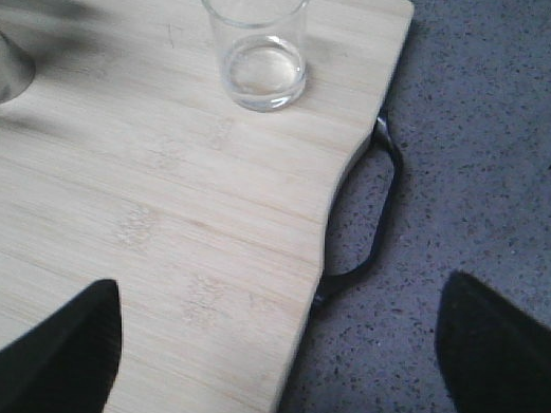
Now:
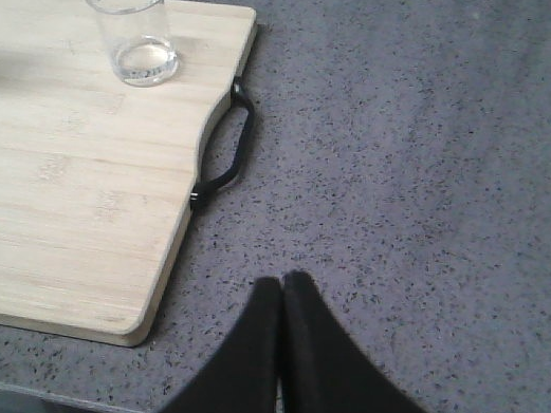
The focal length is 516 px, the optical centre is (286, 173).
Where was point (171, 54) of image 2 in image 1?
[300, 69]
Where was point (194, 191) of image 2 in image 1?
[316, 294]
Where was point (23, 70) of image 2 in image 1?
[109, 63]
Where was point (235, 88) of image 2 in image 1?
[378, 125]
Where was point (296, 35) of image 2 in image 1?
[462, 43]
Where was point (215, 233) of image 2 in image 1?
[337, 355]
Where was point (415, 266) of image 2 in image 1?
out of view
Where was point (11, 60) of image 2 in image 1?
[95, 45]
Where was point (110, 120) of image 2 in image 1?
[213, 160]
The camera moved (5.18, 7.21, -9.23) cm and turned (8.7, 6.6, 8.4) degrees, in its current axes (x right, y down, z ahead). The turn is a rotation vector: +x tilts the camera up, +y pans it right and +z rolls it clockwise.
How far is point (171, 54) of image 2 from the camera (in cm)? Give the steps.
In image 1: (300, 69)
Lens distortion: small
Corrected for the turn = (300, 69) rotated by (-8.7, -6.6, -8.4) degrees = (231, 152)
Shift in y = 152 - 54 = 98 px
Pixels from centre = 152 - 173 = -21 px
Depth = (focal length * move down - pixels from centre * move ahead) / shift = (516 * 7.21 - (-21) * (-9.23)) / 98 = (3720.36 - 193.83) / 98 = 3526.53 / 98 = 36.0 cm
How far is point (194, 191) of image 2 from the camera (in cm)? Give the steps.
In image 1: (316, 294)
Lens distortion: small
Corrected for the turn = (316, 294) rotated by (-8.7, -6.6, -8.4) degrees = (281, 378)
Shift in y = 378 - 191 = 187 px
Pixels from centre = 378 - 173 = 205 px
Depth = (focal length * move down - pixels from centre * move ahead) / shift = (516 * 7.21 - 205 * (-9.23)) / 187 = (3720.36 - (-1892.15)) / 187 = 5612.51 / 187 = 30.0 cm
